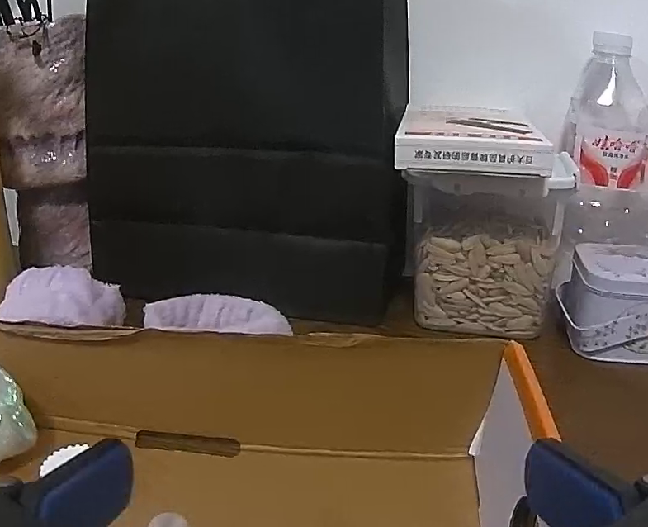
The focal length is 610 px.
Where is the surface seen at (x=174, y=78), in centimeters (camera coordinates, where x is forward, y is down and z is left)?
(44.1, -13.9, 11.2)

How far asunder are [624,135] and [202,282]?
0.347m

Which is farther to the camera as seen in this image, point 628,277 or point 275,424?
point 628,277

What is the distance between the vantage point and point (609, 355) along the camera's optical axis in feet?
1.272

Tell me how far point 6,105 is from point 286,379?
35.6 cm

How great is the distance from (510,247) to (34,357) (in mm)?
304

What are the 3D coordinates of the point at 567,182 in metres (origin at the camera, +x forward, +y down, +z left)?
(0.372, -0.053, -0.156)

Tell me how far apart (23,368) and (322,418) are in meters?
0.166

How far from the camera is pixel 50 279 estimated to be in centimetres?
37.3

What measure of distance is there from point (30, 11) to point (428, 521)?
0.476m

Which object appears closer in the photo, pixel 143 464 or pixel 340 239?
pixel 143 464

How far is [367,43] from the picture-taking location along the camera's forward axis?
0.385 m

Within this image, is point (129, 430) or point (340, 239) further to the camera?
point (340, 239)

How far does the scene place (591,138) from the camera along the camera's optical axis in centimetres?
42.6

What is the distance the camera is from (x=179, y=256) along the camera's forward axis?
48.0cm

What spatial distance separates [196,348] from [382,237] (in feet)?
0.598

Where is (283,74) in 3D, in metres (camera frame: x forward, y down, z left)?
(0.414, -0.131, 0.028)

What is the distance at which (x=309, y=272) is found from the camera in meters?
0.449

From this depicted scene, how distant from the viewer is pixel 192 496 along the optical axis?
27.3 cm

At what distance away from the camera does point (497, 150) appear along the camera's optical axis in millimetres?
353

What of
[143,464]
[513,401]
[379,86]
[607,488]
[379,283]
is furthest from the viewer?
[379,283]

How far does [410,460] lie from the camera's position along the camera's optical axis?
0.971 feet

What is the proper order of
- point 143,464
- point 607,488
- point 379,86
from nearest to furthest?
point 607,488, point 143,464, point 379,86
